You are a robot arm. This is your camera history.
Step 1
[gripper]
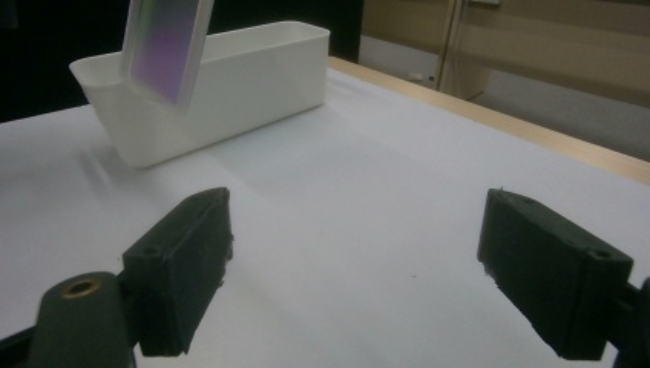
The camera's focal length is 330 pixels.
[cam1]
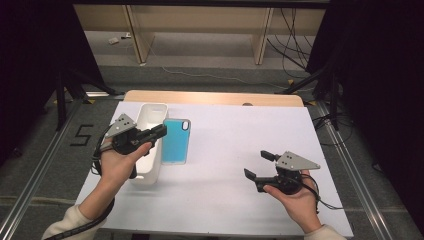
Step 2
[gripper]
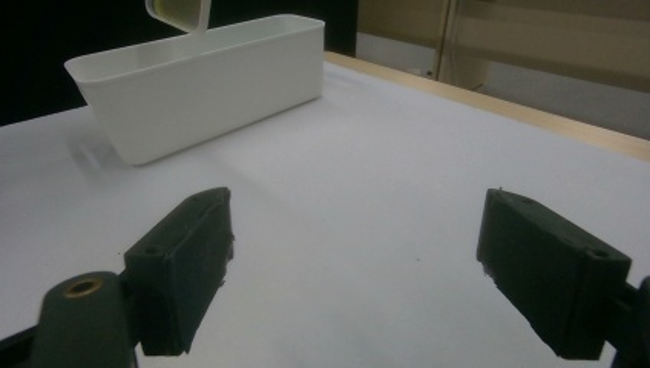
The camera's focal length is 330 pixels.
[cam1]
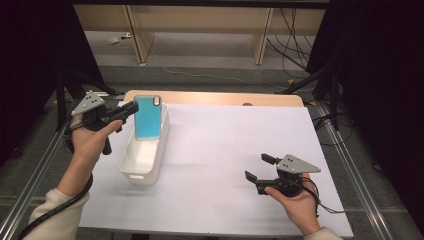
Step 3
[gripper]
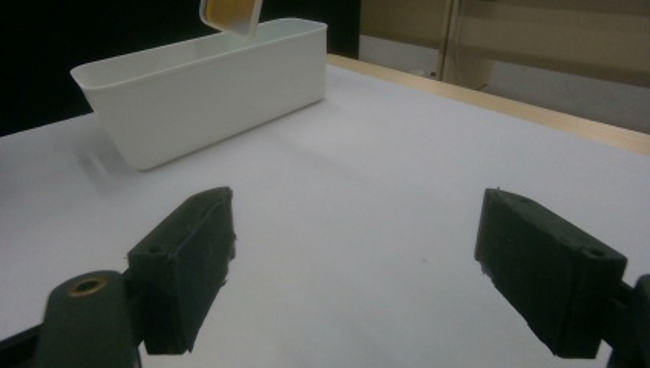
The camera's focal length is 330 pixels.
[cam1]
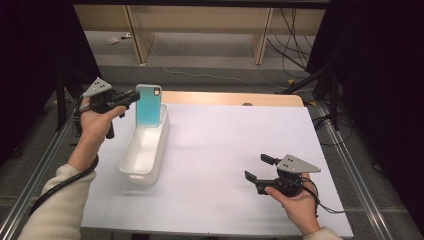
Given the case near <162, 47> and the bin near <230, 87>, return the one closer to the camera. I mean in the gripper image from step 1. The case, it seems.
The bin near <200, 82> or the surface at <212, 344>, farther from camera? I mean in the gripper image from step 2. The bin near <200, 82> is the more distant one.
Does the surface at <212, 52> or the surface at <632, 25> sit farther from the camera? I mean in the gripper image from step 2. The surface at <632, 25> is the farther one.
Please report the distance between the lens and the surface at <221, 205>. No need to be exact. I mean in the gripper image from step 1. It's roughly 0.09 m from the lens.
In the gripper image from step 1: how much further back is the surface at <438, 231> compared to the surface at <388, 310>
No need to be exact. The surface at <438, 231> sits 0.05 m further back.
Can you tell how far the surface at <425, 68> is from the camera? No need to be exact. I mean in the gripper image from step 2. Looks like 1.99 m.
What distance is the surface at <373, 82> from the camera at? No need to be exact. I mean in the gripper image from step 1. Close to 0.58 m.
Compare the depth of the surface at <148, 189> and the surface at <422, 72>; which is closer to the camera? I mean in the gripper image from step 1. That would be the surface at <148, 189>.
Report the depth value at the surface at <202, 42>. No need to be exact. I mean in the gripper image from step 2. The surface at <202, 42> sits about 0.40 m away.
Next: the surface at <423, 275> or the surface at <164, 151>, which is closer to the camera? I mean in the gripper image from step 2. It's the surface at <423, 275>.
